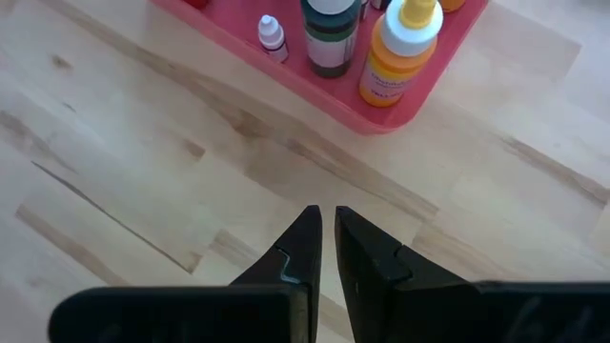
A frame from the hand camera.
1. Need depth of the dark green bottle @ (331, 39) from the camera. Use centimeters.
18.4 centimeters
2. I'd like the distance from the camera to the surface at (279, 93). Use centimeters.
24.9 centimeters
3. At what distance from the camera does the surface at (164, 22) appear (centimeters)?
26.2 centimeters
4. How much distance separates the camera from the surface at (348, 148) (centimeters)?
24.1 centimeters
5. Distance of the surface at (470, 203) from the lens (centimeters)?
23.0 centimeters
